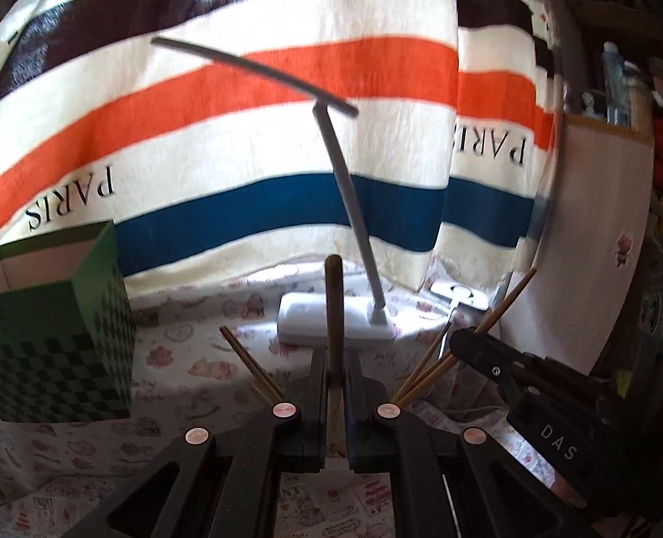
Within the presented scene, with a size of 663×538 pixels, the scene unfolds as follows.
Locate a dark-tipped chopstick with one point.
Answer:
(334, 307)

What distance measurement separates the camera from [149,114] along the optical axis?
21.4 centimetres

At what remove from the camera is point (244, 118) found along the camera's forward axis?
240 mm

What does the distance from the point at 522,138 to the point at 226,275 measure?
14.40 inches

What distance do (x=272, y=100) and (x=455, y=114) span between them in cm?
17.5

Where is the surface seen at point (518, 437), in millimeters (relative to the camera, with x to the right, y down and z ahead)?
(304, 267, 318)

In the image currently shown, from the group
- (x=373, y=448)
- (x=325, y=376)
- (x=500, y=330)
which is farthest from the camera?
(x=500, y=330)

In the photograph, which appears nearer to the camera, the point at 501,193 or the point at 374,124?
the point at 374,124

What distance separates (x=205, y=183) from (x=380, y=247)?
7.59 inches

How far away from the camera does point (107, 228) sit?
193mm

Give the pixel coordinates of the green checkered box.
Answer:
[54,334]

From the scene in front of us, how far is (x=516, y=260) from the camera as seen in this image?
359mm

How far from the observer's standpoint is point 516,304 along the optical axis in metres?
0.39

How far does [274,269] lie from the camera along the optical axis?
349 mm

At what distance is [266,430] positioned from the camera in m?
0.07

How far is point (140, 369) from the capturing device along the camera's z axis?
0.21 m

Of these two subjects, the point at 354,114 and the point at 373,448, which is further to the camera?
the point at 354,114

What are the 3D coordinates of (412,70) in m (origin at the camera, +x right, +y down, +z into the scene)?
(0.068, -0.170, 0.189)

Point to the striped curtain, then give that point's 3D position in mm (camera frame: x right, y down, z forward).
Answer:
[241, 151], at (-90, -119, 257)

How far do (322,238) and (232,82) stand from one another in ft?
0.67
